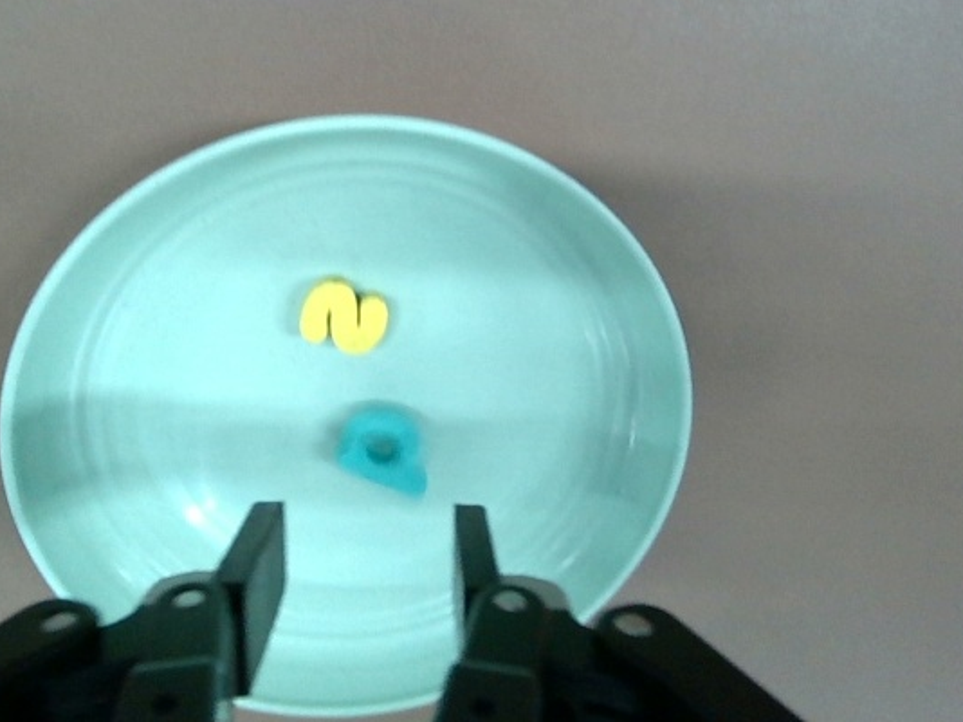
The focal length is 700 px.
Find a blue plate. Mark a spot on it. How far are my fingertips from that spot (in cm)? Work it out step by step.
Where the fingertips would meet: at (371, 545), depth ≈ 16.4 cm
Blue plate: at (170, 401), depth ≈ 20.9 cm
Forward = object depth - fingertip depth = 20.9 - 16.4 = 4.5 cm
Right of the fingertips ≈ -6.4 cm
Down from the fingertips ≈ -2.7 cm
Straight-line distance = √(forward² + right² + down²) = √(4.5² + (-6.4)² + (-2.7)²) = 8.3 cm
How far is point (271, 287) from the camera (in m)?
0.202
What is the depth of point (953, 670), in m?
0.308
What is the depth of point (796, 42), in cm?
20.4
